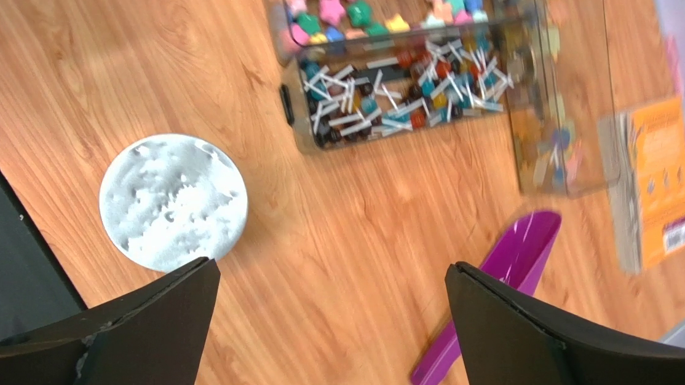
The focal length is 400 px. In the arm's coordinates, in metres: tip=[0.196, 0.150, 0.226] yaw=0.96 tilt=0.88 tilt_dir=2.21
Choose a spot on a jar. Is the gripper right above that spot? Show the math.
Jar: pixel (174, 203)
Going straight down, the gripper lands at: (250, 225)
Gap right in the picture ~ -0.058 m
Gap up in the picture ~ 0.022 m
Picture right, in the arm's axes = (cos(yaw), sin(yaw)) = (cos(0.96), sin(0.96)) = (0.574, 0.819)
Picture up, in the arm's axes = (-sin(yaw), cos(yaw)) = (-0.819, 0.574)
Move = gap right * picture right + gap up * picture up = -0.058 * (0.574, 0.819) + 0.022 * (-0.819, 0.574) = (-0.051, -0.035) m
New position = tip + move = (0.196, 0.150) + (-0.051, -0.035) = (0.145, 0.115) m
Length of the move = sqrt((-0.051)**2 + (-0.035)**2) = 0.062 m
Lined up (within 0.02 m)? 0.062 >= 0.02, so no
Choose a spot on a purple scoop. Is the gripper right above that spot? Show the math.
Purple scoop: pixel (522, 247)
Going straight down, the gripper lands at: (250, 225)
Gap right in the picture ~ 0.285 m
Gap up in the picture ~ -0.032 m
Picture right, in the arm's axes = (cos(yaw), sin(yaw)) = (cos(0.96), sin(0.96)) = (0.574, 0.819)
Picture up, in the arm's axes = (-sin(yaw), cos(yaw)) = (-0.819, 0.574)
Move = gap right * picture right + gap up * picture up = 0.285 * (0.574, 0.819) + (-0.032) * (-0.819, 0.574) = (0.190, 0.215) m
New position = tip + move = (0.196, 0.150) + (0.190, 0.215) = (0.386, 0.365) m
Length of the move = sqrt(0.190**2 + 0.215**2) = 0.287 m
Lined up (within 0.02 m)? 0.287 >= 0.02, so no
